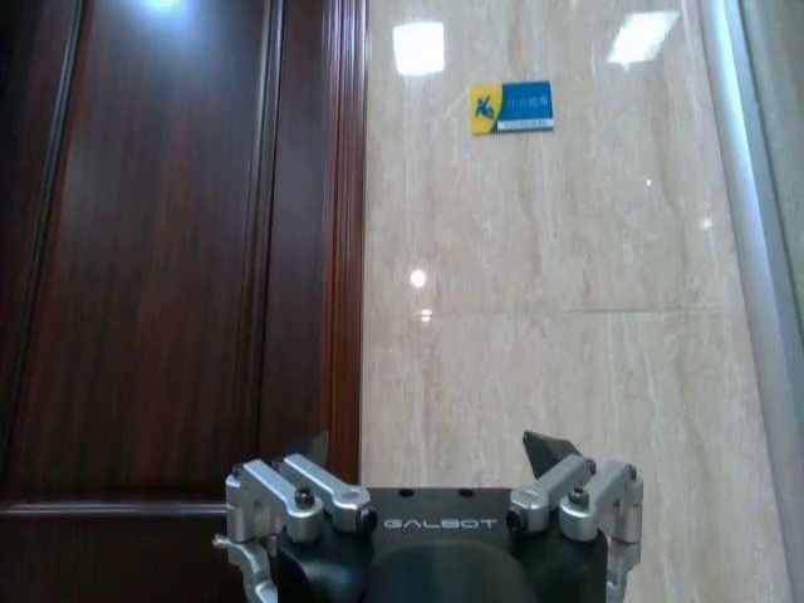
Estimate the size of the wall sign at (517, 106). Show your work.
Real size ~ 11.2 cm
Endpoints: (471, 109), (552, 105)
Apparent size = sqrt((552 - 471)**2 + (109 - 105)**2) = 81 px
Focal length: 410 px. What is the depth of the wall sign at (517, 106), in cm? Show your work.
Depth = focal length * real size / apparent size = 410 * 11.2 / 81 = 56.7 cm
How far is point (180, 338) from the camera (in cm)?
65.5
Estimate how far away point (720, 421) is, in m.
0.466
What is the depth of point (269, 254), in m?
0.669
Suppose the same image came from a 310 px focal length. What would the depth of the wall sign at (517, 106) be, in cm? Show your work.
Depth = focal length * real size / apparent size = 310 * 11.2 / 81 = 42.9 cm
